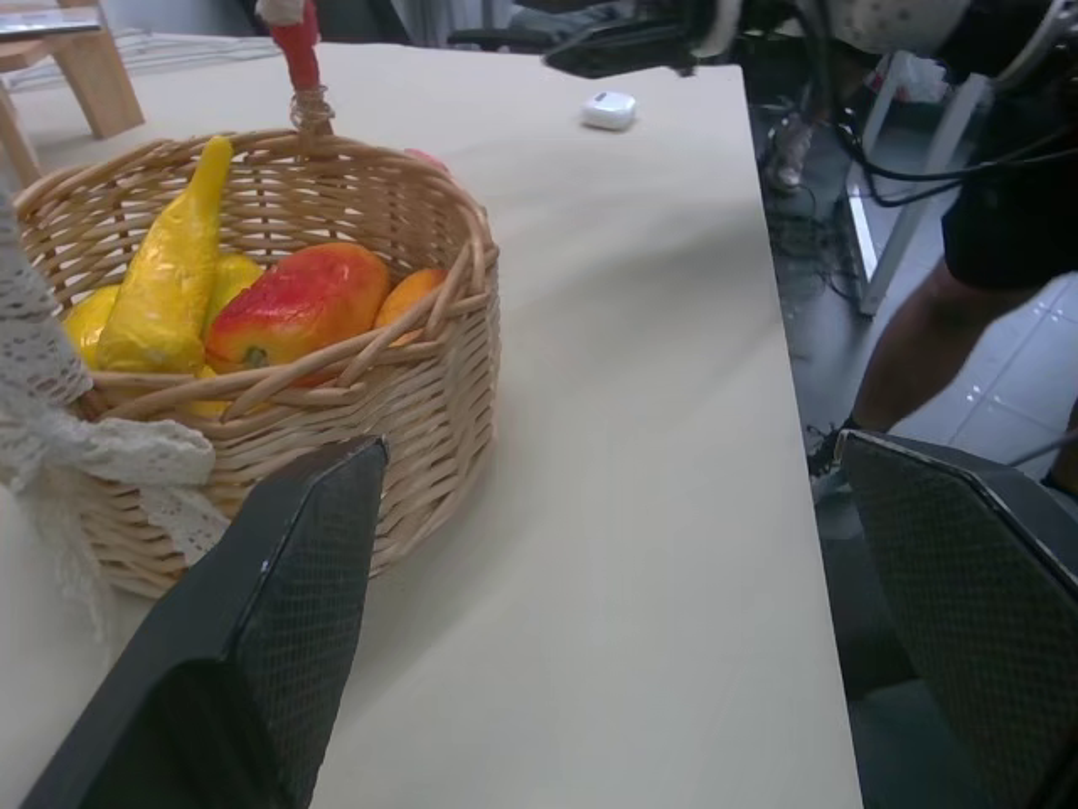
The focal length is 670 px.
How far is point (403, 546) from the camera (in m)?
0.223
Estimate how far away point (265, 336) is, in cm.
22.9
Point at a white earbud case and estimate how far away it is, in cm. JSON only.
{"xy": [610, 108], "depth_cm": 61.4}
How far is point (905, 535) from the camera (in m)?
0.085
